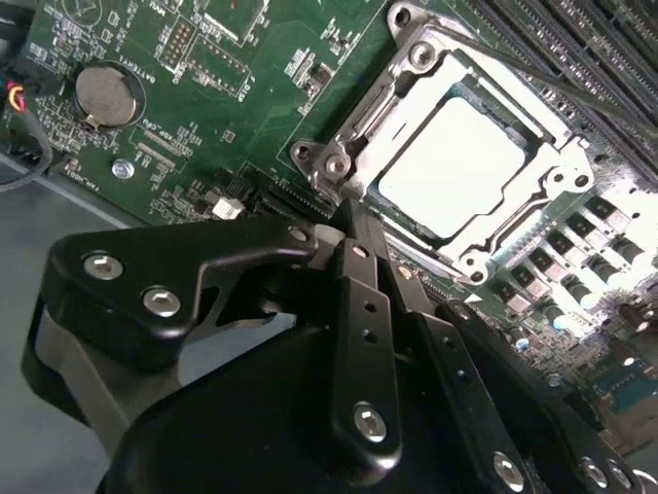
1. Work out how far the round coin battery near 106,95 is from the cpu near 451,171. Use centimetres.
12.6 cm
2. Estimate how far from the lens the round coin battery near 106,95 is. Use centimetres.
14.0 cm
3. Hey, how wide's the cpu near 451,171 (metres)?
0.045 m
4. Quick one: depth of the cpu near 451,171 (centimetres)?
15.1 cm
